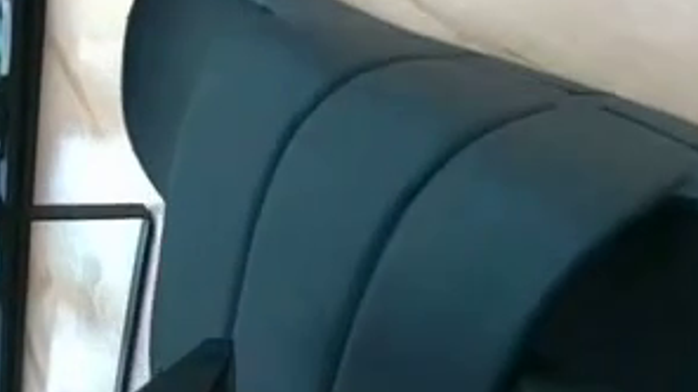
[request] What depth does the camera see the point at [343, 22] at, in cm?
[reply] Depth: 15.8 cm.
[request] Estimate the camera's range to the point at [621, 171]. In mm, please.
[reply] It's about 98 mm away.
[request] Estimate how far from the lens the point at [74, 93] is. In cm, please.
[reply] 42.8 cm or so.
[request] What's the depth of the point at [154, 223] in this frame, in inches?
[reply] That's 13.1 in.
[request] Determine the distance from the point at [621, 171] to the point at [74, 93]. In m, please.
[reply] Roughly 0.385 m in a straight line.
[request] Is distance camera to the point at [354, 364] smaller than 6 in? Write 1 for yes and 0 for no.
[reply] 1
